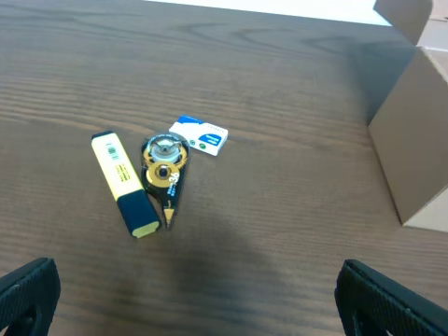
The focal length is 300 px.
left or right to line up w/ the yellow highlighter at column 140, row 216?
The answer is left.
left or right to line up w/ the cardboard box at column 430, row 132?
The answer is right.
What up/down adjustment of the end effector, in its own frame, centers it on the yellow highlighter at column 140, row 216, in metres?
You'd move 0.064 metres down.
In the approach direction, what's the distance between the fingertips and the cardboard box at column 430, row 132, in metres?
Roughly 0.159 metres.
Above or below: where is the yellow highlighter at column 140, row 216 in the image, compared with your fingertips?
In the image, the yellow highlighter at column 140, row 216 is above the fingertips.
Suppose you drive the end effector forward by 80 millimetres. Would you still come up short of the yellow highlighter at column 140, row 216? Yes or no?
Yes
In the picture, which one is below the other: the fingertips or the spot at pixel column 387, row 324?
The spot at pixel column 387, row 324 appears below the fingertips in the picture.
